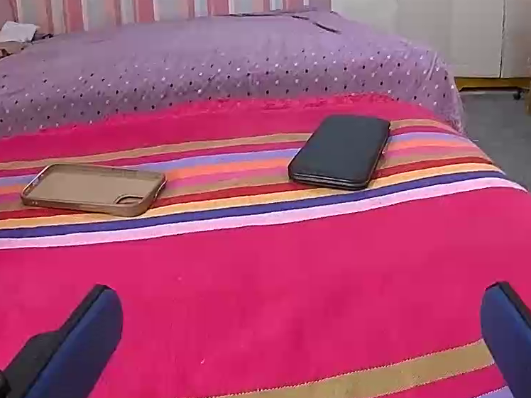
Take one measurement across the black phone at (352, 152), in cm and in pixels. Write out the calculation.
Actual size ≈ 8.4 cm
Opposite edges: (301, 147), (383, 155)
Apparent size = √((383 - 301)² + (155 - 147)²) = 82 px
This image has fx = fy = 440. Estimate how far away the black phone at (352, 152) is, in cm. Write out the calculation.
Depth = focal length · actual size / apparent size = 440 · 8.4 / 82 = 45.1 cm
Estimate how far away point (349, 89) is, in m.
1.162
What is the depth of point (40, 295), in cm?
26.5
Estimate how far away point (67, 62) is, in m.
1.378
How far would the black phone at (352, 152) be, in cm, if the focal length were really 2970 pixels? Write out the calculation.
Depth = focal length · actual size / apparent size = 2970 · 8.4 / 82 = 304.2 cm
